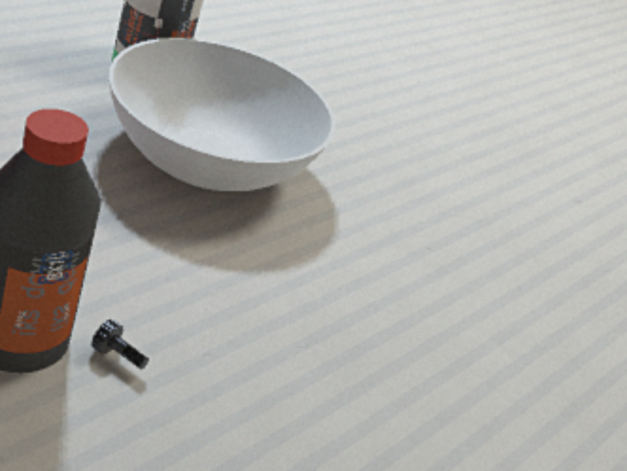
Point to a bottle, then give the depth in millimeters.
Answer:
[33, 248], 463 millimeters

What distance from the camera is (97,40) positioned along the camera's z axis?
0.830 meters

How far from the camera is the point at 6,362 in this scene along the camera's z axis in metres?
0.506

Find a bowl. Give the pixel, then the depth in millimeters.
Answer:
[218, 112], 769 millimeters

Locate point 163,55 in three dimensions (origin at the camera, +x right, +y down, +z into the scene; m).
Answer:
(-0.119, -0.142, 0.745)

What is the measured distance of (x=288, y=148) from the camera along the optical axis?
0.743 meters

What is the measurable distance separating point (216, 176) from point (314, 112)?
12.8cm

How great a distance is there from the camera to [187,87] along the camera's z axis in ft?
2.503

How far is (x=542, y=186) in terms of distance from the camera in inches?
33.87

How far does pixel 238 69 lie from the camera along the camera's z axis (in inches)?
30.38

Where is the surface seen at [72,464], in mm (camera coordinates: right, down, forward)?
(-119, 112, 479)

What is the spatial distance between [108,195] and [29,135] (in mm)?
213

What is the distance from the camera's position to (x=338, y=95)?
88.4cm

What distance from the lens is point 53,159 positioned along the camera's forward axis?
44.9cm
